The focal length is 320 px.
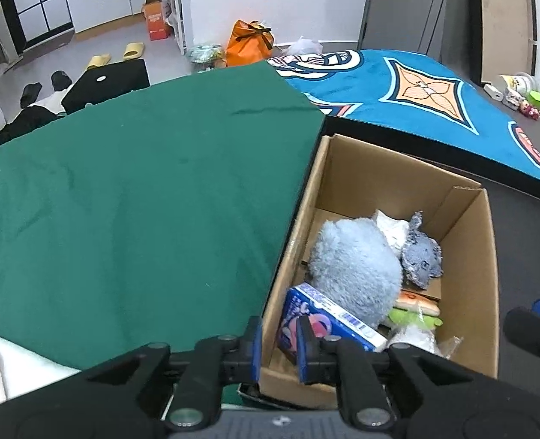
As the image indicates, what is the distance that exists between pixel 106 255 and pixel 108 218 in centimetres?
5.3

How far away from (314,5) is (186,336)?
159.6 cm

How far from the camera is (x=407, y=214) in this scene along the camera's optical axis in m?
0.293

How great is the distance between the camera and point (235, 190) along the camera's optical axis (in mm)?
370

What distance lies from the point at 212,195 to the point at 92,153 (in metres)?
0.216

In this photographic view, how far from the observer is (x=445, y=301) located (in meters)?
0.254

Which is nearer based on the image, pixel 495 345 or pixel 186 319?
pixel 495 345

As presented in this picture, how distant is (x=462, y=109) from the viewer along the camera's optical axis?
1.606ft

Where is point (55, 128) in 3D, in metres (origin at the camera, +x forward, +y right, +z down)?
(0.457, -0.379, -0.170)

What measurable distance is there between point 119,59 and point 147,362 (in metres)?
2.009

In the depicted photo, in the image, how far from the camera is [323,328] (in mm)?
187

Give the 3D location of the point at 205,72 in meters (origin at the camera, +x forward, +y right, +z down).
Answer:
(0.537, -0.119, -0.273)

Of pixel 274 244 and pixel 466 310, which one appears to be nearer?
pixel 466 310

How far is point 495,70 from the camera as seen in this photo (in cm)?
63.1

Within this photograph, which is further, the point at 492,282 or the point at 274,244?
the point at 274,244

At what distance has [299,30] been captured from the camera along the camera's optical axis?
55.27 inches

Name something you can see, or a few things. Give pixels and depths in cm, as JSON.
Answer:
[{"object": "blue patterned cloth", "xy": [413, 86], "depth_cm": 52.4}, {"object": "burger-like soft toy", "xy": [417, 305], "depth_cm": 21.7}, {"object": "grey-blue cloth toy", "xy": [423, 252], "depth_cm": 26.6}, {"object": "green cloth", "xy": [113, 201], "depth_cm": 36.4}, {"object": "fluffy light-blue plush", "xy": [352, 262], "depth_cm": 20.7}, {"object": "brown cardboard box", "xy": [470, 270], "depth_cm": 22.5}]

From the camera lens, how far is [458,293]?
9.27 inches
